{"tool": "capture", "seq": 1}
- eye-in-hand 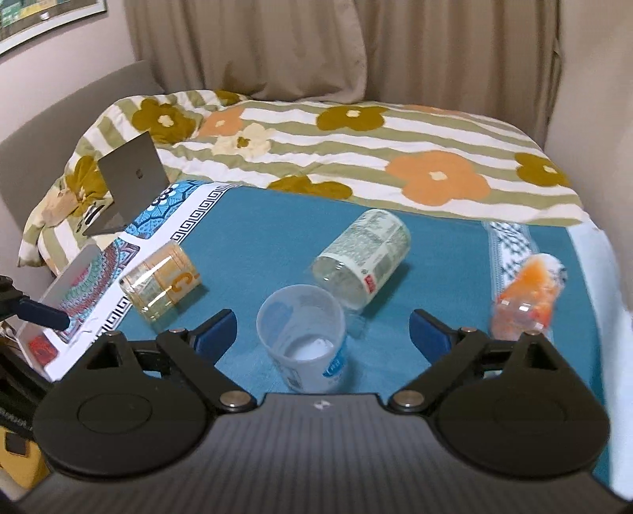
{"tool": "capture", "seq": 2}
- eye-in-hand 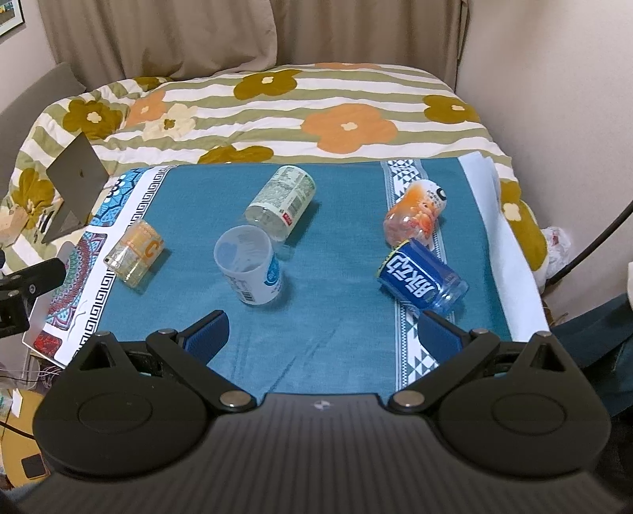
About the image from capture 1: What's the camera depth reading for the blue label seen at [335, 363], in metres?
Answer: 0.186
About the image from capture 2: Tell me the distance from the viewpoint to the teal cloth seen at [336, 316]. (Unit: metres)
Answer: 0.320
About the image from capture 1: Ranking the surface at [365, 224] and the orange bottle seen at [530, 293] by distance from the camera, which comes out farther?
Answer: surface at [365, 224]
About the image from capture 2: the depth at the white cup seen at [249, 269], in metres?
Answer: 0.288
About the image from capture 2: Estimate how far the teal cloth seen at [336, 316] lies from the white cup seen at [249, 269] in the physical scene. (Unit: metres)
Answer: 0.109
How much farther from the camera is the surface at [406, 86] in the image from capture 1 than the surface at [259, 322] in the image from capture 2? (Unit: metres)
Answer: 0.895
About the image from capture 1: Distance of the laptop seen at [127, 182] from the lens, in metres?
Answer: 0.685
